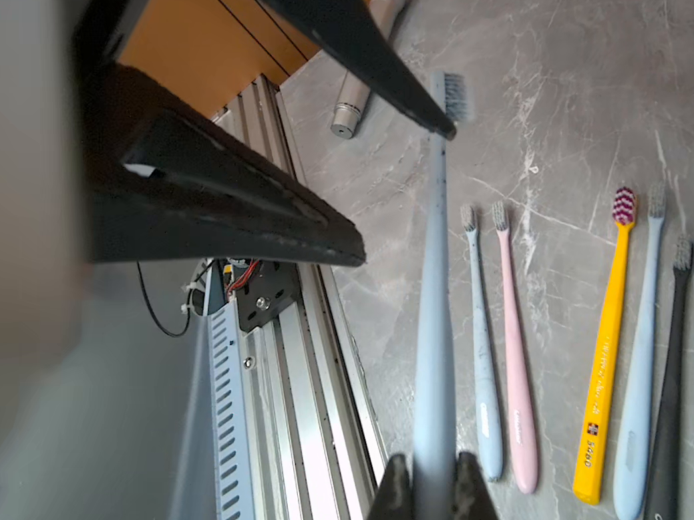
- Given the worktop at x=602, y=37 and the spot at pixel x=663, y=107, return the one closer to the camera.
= spot at pixel x=663, y=107
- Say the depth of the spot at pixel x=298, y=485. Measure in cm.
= 36.1
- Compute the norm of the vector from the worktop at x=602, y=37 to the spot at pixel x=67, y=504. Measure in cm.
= 65.4
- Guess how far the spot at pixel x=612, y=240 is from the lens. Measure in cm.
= 27.5
